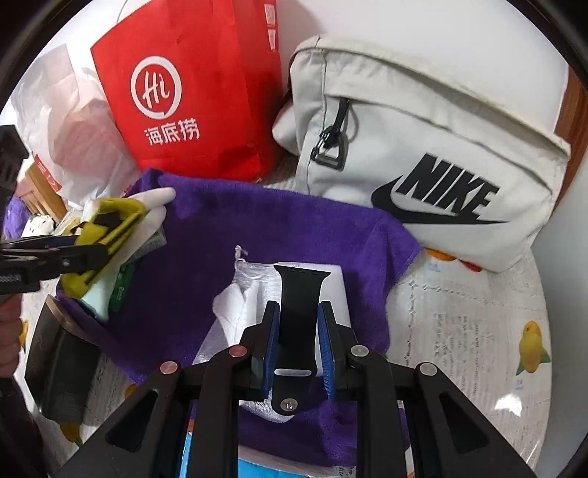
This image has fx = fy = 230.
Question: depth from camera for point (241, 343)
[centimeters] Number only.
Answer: 8.4

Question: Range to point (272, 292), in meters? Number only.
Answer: 0.148

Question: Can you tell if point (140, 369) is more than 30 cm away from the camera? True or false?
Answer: false

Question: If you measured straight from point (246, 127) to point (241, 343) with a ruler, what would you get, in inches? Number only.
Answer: 8.4

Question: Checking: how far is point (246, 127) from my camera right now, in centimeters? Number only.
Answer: 21.2

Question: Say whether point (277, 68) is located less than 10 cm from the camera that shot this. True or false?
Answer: false

